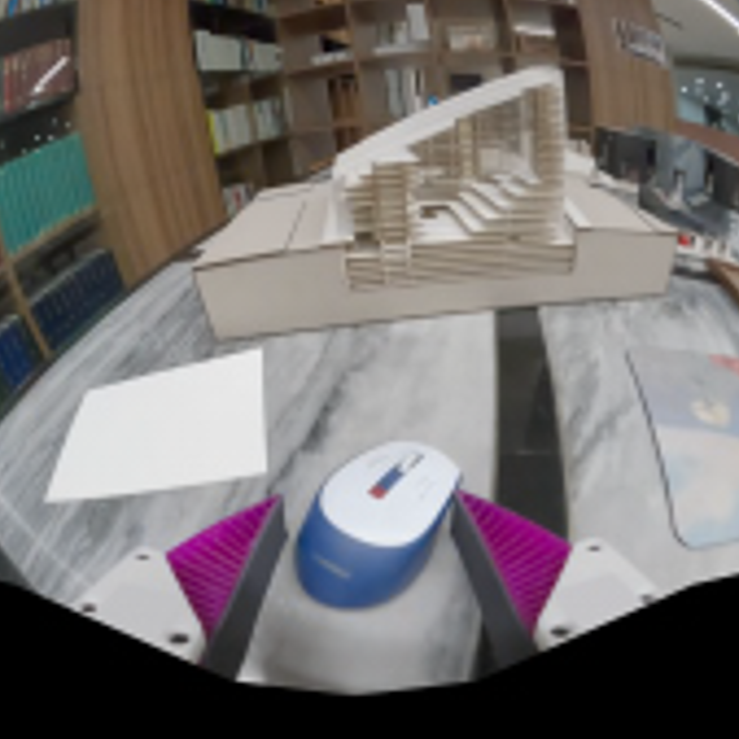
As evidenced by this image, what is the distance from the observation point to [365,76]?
2123mm

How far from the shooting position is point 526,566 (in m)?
0.099

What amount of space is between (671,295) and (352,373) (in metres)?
0.425

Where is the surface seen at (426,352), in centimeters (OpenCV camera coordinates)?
(5.0, -1.5, 33.4)

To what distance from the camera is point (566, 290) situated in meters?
0.363

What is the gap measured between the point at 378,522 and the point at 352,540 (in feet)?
0.046

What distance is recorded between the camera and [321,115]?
2815 mm

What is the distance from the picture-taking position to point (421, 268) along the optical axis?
1.128 ft

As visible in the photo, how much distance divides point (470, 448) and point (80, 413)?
1.194ft

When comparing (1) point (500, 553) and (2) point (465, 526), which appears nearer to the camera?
(1) point (500, 553)

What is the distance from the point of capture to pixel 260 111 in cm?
194.1

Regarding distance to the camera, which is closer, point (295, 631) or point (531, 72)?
point (295, 631)

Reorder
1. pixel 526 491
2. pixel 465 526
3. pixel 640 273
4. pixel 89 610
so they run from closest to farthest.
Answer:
pixel 89 610 → pixel 465 526 → pixel 526 491 → pixel 640 273

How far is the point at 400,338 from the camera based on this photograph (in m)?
0.353

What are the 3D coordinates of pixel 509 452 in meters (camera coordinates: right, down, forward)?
(0.093, 0.056, 0.238)

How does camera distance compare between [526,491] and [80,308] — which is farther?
[80,308]

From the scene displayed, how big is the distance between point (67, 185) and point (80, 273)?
0.341m

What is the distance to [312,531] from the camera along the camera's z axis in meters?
0.164

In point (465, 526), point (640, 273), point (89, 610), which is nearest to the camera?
point (89, 610)

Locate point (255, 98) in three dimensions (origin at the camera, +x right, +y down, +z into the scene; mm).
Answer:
(-820, -1980, 2194)

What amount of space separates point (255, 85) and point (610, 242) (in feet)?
9.326

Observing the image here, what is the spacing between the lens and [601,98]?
166.8cm

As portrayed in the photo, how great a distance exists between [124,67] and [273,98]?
1347 millimetres
